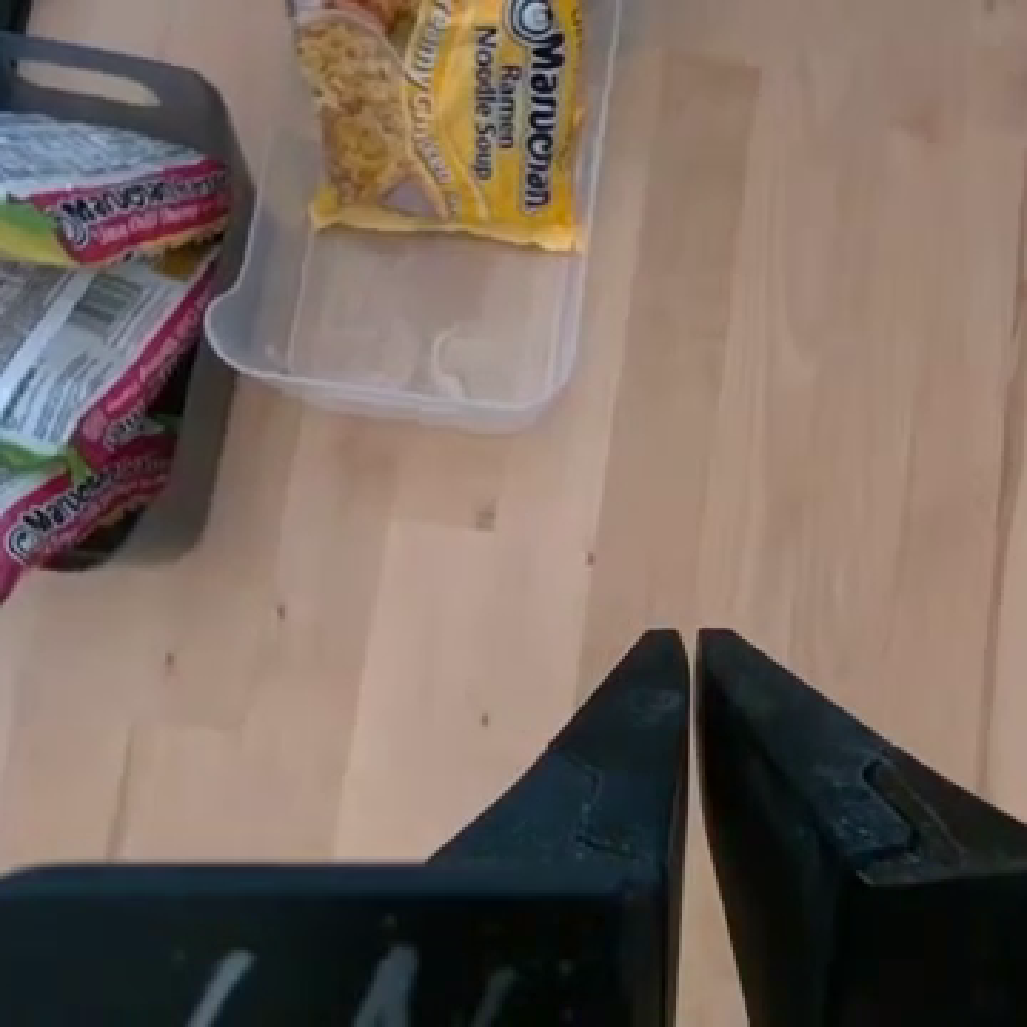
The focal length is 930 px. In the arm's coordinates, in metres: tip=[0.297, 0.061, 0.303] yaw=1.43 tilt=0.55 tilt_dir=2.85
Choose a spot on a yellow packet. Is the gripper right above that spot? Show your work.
Yellow packet: at (440, 115)
Spot straight below the gripper: (575, 696)
Gap right in the picture ≈ -0.058 m
Gap up in the picture ≈ 0.226 m
Picture right, in the arm's axes = (cos(yaw), sin(yaw)) = (cos(1.43), sin(1.43)) = (0.140, 0.990)
Picture up, in the arm's axes = (-sin(yaw), cos(yaw)) = (-0.990, 0.140)
Move = gap right · picture right + gap up · picture up = -0.058 · (0.140, 0.990) + 0.226 · (-0.990, 0.140) = (-0.232, -0.026) m
Target = tip + move = (0.297, 0.061) + (-0.232, -0.026) = (0.065, 0.035) m
Length of the move = √((-0.232)² + (-0.026)²) = 0.233 m
Lined up (within 0.02 m)? 0.233 ≥ 0.02, so no
